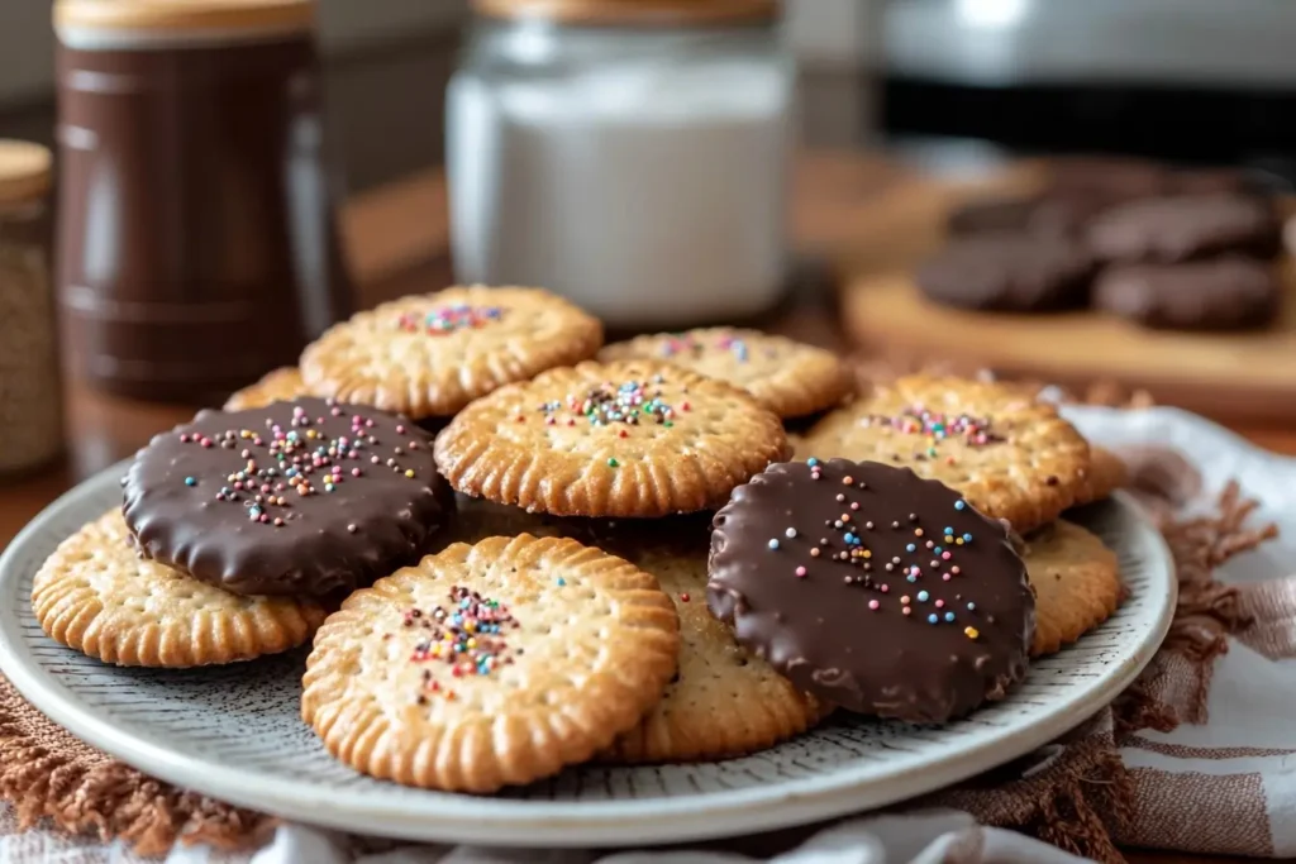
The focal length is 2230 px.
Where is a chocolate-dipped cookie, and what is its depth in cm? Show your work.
Location: (286, 497)
Edges: (125, 502), (447, 492)
Apparent size = √((447 − 125)² + (502 − 492)²) = 322 px
Real size ≈ 6.3 cm
Distance = focal length × real size ÷ apparent size = 2230 × 6.3 ÷ 322 = 43.6 cm
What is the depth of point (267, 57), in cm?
57.7
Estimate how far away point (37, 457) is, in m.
0.552
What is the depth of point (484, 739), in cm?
37.6
